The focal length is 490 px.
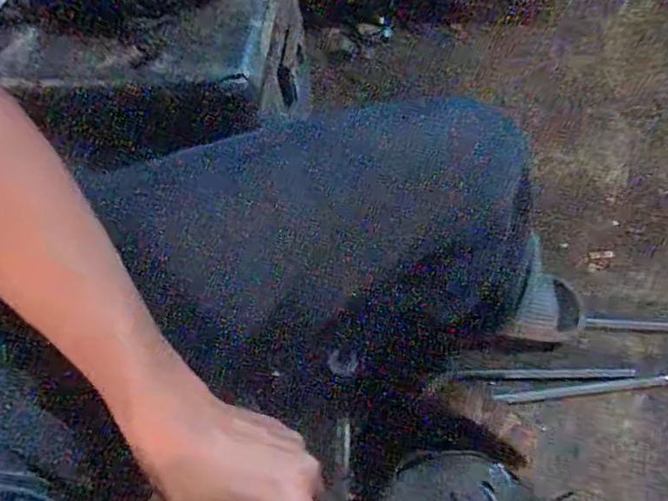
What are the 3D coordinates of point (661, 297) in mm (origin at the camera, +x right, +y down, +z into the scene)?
(529, 76, 792)

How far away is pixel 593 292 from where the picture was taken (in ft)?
2.605

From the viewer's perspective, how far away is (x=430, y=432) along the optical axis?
556mm

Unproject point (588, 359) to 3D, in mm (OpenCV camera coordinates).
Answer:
(397, 169, 763)

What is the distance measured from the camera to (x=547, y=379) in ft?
2.488

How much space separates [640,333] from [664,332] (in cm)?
3.7

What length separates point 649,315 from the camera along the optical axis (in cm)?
78.1

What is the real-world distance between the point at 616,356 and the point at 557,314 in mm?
105

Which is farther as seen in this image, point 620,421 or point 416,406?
point 620,421

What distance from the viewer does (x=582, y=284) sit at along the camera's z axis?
2.617 feet

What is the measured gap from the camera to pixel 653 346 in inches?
30.06

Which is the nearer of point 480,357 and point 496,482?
point 496,482

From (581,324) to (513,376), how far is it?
0.464 ft

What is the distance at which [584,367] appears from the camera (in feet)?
2.488

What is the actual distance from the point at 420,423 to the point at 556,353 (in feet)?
1.081

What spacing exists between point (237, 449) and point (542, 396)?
607 mm

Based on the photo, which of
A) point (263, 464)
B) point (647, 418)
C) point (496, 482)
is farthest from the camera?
point (647, 418)

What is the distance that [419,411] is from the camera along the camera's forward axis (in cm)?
55.8

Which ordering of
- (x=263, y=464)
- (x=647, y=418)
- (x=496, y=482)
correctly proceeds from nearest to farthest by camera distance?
(x=263, y=464) < (x=496, y=482) < (x=647, y=418)

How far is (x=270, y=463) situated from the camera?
0.294 metres

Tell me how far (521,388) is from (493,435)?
0.221m

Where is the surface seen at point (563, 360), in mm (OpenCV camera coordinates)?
(358, 171, 764)

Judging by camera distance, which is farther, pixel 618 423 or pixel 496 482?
pixel 618 423
